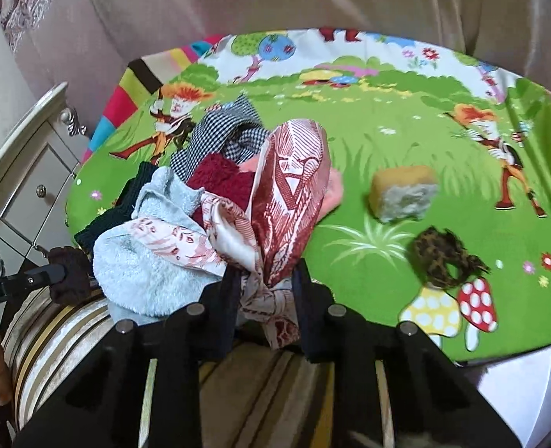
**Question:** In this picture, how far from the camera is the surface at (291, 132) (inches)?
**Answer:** Around 5.2 in.

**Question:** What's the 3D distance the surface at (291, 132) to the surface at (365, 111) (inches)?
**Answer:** About 10.6 in apart.

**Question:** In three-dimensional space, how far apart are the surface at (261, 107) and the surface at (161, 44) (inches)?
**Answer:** That's roughly 15.9 in.

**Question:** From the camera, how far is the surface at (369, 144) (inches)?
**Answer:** Looks like 11.4 in.

